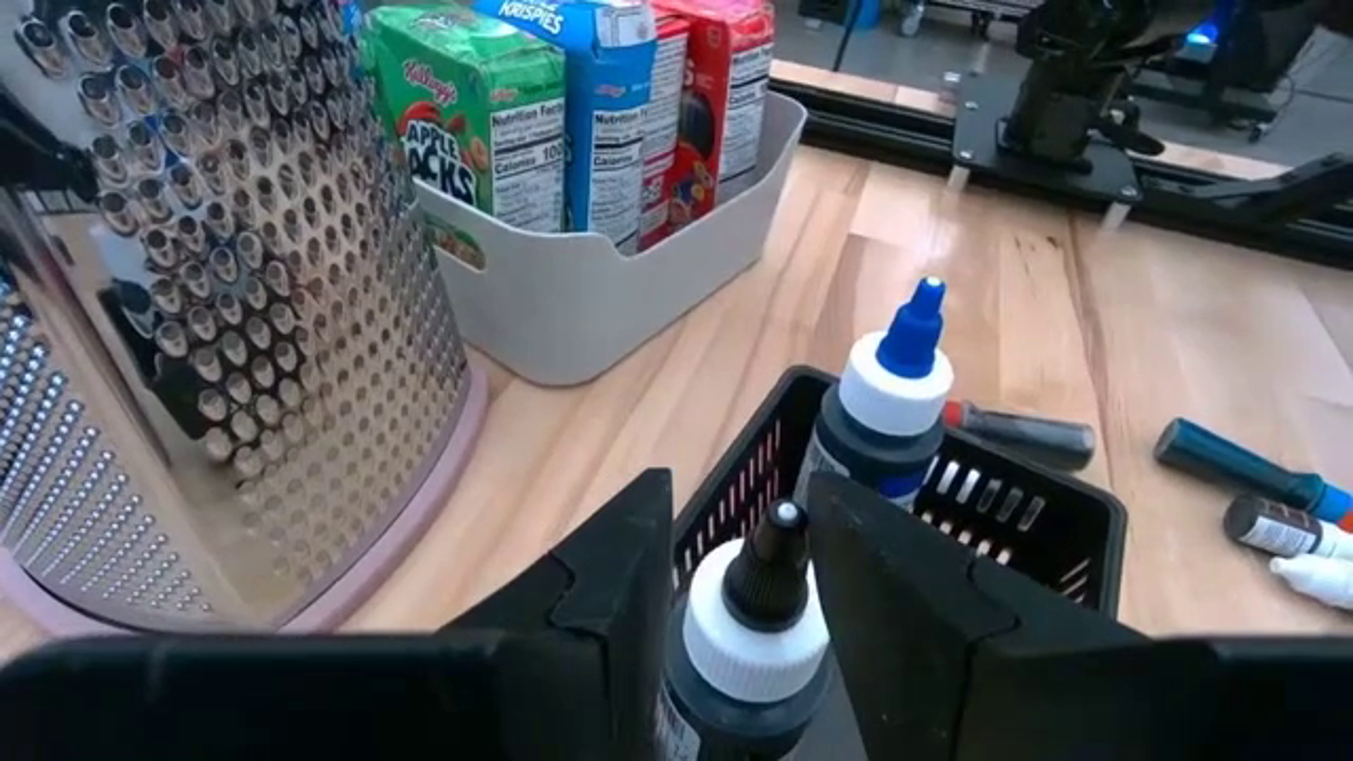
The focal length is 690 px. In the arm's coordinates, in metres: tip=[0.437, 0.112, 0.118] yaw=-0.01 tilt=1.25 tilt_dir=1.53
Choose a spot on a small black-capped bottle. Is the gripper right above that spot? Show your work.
Small black-capped bottle: at (745, 637)
Going straight down, the gripper lands at: (730, 571)
Error right in the picture ≈ 0.004 m
Error up in the picture ≈ -0.006 m
Picture right, in the arm's axes = (cos(yaw), sin(yaw)) = (cos(-0.01), sin(-0.01)) = (1.000, -0.010)
Picture up, in the arm's axes = (-sin(yaw), cos(yaw)) = (0.010, 1.000)
Move = error right × picture right + error up × picture up = 0.004 × (1.000, -0.010) + (-0.006) × (0.010, 1.000) = (0.004, -0.006) m
Goal = tip + move = (0.437, 0.112) + (0.004, -0.006) = (0.441, 0.106) m
Distance to move = √(0.004² + (-0.006)²) = 0.007 m
Lined up (within 0.02 m)? 0.007 < 0.02, so yes
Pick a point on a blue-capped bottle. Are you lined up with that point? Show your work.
Blue-capped bottle: at (888, 392)
Going straight down, the gripper lands at: (730, 571)
Error right in the picture ≈ 0.043 m
Error up in the picture ≈ 0.060 m
Picture right, in the arm's axes = (cos(yaw), sin(yaw)) = (cos(-0.01), sin(-0.01)) = (1.000, -0.010)
Picture up, in the arm's axes = (-sin(yaw), cos(yaw)) = (0.010, 1.000)
Move = error right × picture right + error up × picture up = 0.043 × (1.000, -0.010) + 0.060 × (0.010, 1.000) = (0.044, 0.060) m
Goal = tip + move = (0.437, 0.112) + (0.044, 0.060) = (0.481, 0.172) m
Distance to move = √(0.044² + 0.060²) = 0.074 m
Lined up (within 0.02 m)? 0.074 ≥ 0.02, so no
